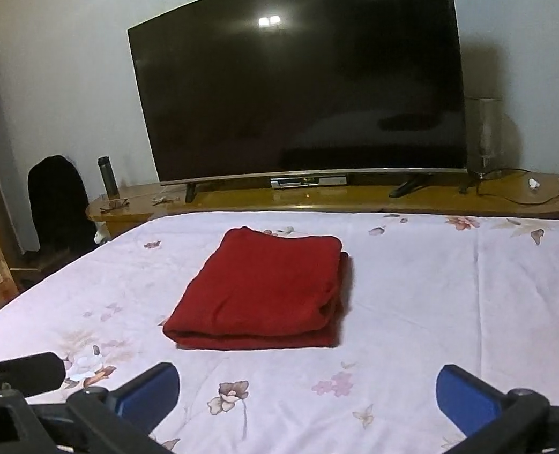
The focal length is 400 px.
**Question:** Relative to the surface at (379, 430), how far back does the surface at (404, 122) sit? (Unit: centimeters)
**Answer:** 82 cm

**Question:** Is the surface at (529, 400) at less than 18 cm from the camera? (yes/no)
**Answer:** Yes

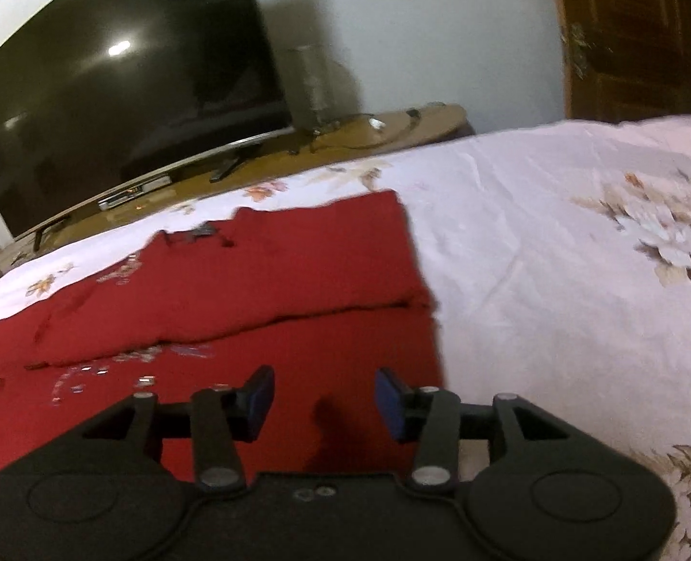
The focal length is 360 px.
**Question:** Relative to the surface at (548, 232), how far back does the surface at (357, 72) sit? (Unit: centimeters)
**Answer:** 72 cm

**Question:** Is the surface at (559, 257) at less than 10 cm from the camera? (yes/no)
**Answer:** No

